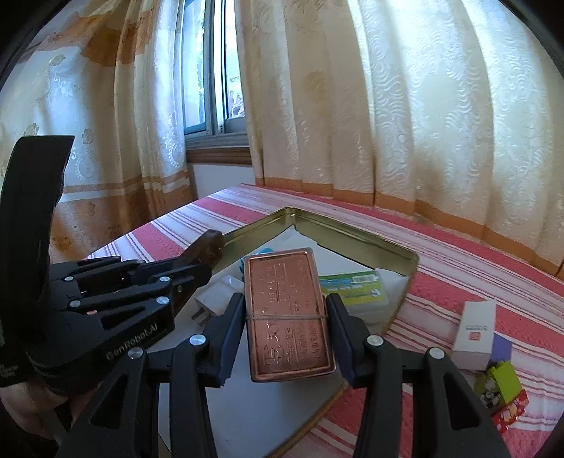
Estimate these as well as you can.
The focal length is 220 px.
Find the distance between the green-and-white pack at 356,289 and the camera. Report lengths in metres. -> That's 0.190 metres.
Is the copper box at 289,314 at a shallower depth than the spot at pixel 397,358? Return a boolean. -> False
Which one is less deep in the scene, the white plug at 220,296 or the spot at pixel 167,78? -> The white plug at 220,296 is in front.
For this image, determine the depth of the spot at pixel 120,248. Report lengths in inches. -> About 13.4 inches.
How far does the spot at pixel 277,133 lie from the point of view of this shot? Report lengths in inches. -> Looks like 18.3 inches.
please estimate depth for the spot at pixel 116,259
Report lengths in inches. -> Somewhere near 5.4 inches.
